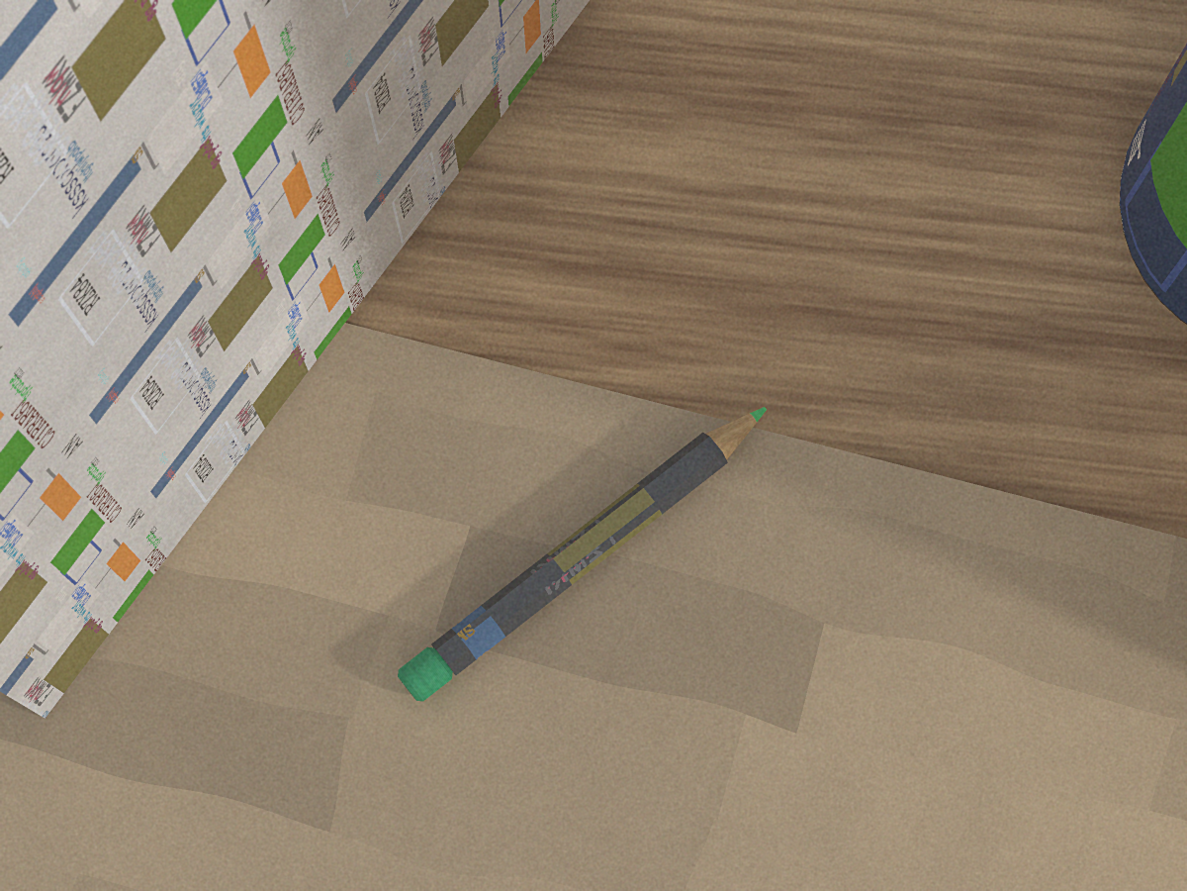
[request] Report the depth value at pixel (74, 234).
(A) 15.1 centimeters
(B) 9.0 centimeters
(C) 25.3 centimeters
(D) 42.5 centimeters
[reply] (D) 42.5 centimeters
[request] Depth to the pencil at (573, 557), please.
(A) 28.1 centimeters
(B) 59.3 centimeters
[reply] (B) 59.3 centimeters
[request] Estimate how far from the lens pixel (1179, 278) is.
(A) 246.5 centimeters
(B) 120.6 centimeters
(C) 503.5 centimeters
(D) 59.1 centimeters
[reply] (D) 59.1 centimeters
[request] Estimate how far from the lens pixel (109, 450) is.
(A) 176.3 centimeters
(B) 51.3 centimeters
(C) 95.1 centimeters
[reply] (B) 51.3 centimeters
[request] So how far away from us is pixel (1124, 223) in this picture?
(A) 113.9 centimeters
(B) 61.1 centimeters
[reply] (B) 61.1 centimeters
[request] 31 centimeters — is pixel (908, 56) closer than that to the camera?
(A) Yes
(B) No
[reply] (B) No
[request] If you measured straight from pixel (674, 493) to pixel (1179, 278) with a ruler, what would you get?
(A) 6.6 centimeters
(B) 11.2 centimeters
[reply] (B) 11.2 centimeters
